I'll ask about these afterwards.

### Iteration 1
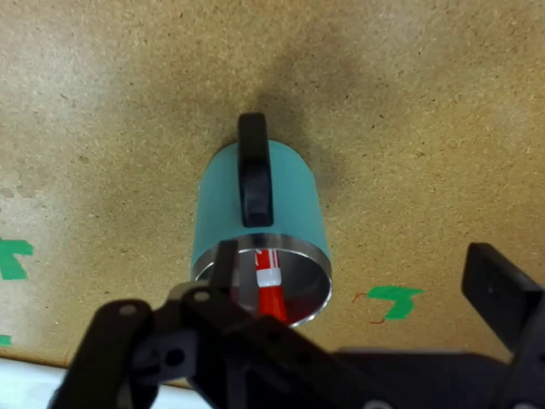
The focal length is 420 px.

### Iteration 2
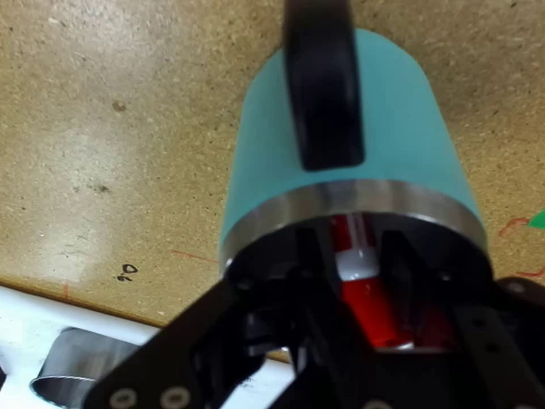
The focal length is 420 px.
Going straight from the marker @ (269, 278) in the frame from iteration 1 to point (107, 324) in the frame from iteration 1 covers 180 millimeters.
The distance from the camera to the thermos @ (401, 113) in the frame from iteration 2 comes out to 150 millimeters.
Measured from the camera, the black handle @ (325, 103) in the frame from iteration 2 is 110 millimeters away.
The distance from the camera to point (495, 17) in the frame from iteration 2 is 175 millimeters.
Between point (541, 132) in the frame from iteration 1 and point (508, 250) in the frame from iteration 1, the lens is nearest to point (541, 132) in the frame from iteration 1.
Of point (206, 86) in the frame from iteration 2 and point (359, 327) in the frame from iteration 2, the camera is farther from point (206, 86) in the frame from iteration 2.
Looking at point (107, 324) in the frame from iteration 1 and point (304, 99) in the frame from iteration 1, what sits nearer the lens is point (107, 324) in the frame from iteration 1.
